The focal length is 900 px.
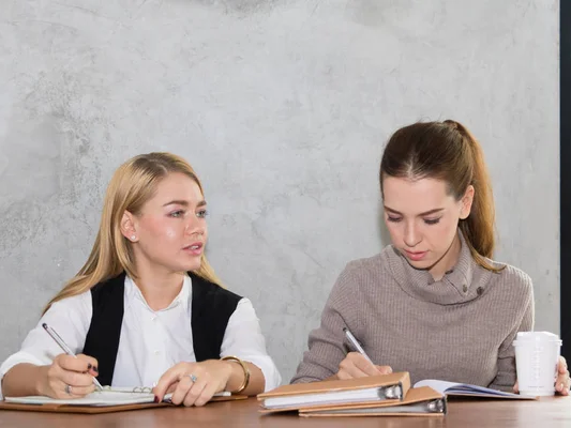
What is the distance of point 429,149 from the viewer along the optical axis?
6.63 feet

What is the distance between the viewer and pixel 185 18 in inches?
111

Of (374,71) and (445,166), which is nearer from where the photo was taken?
(445,166)

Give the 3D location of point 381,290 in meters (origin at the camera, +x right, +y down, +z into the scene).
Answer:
(0.23, 0.18, 2.16)

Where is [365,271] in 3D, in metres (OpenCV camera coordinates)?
(0.20, 0.14, 2.19)

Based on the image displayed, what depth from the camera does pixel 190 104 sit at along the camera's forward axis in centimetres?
281

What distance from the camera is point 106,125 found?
109 inches

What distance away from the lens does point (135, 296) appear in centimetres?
225

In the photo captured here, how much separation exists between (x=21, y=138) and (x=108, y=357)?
35.9 inches

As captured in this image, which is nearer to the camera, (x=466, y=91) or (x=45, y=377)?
(x=45, y=377)

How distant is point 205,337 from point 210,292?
124mm

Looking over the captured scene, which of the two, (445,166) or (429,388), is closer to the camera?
(429,388)

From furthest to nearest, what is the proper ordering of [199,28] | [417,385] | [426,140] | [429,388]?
[199,28], [426,140], [417,385], [429,388]

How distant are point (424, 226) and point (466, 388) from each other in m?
0.43

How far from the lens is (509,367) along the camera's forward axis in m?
2.11

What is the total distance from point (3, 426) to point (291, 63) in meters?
1.71

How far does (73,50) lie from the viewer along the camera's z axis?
2.77 meters

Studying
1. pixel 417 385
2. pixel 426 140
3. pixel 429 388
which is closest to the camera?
pixel 429 388

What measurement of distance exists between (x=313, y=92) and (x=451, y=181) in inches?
36.5

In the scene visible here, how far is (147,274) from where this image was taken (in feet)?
7.64

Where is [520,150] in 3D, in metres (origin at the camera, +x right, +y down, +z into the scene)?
(0.76, -0.21, 2.91)

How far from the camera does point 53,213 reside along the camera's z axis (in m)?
2.75

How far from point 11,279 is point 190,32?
3.07 ft
